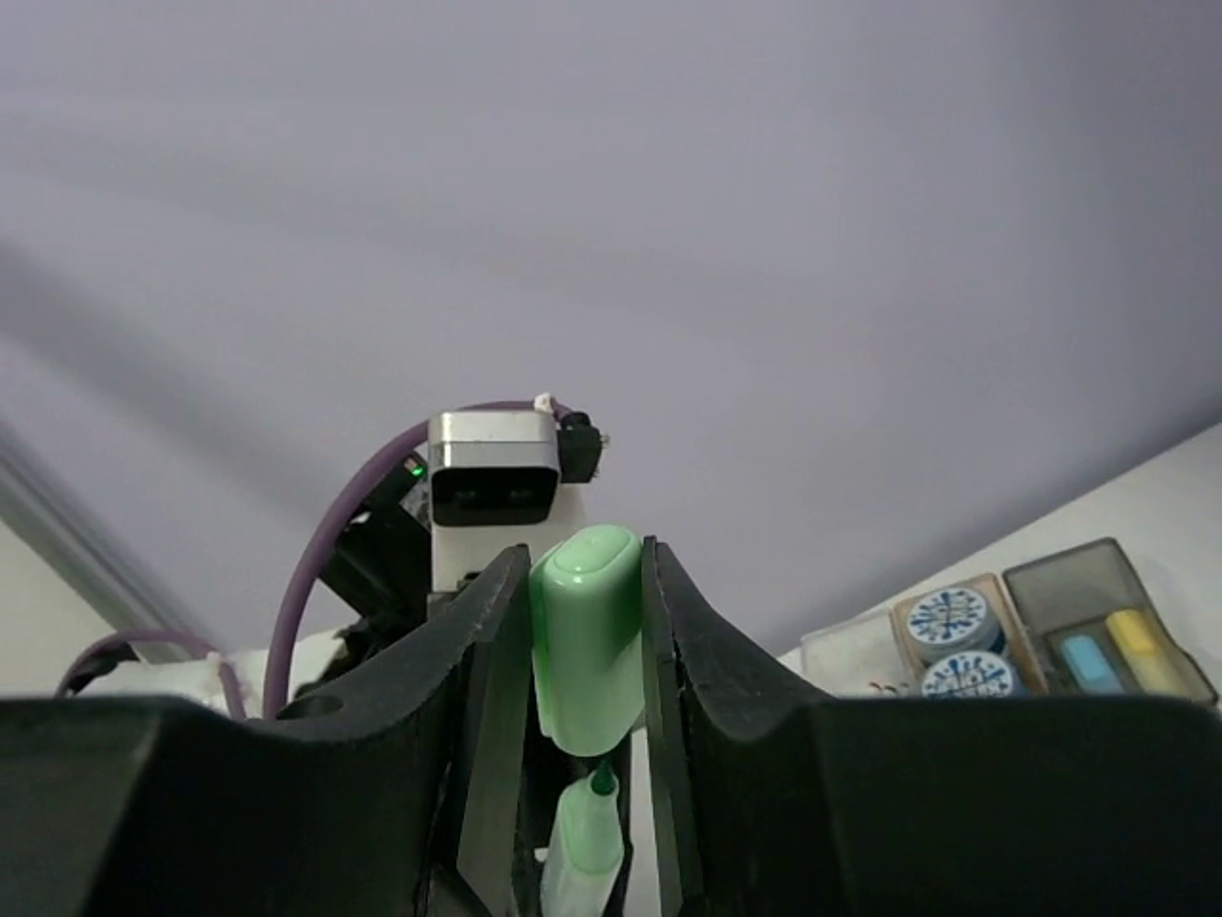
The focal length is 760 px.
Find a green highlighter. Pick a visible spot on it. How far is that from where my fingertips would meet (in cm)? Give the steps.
Where the fingertips would meet: at (588, 562), depth ≈ 14.9 cm
Green highlighter: at (587, 581), depth ≈ 13.1 cm
Ahead = object depth - fingertip depth = 13.1 - 14.9 = -1.8 cm
Right of the fingertips ≈ 0.0 cm
Down from the fingertips ≈ 0.1 cm
Straight-line distance = √(ahead² + right² + down²) = √((-1.8)² + 0.0² + 0.1²) = 1.8 cm
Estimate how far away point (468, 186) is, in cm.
57.5
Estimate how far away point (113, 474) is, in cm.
63.7
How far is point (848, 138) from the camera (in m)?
0.584
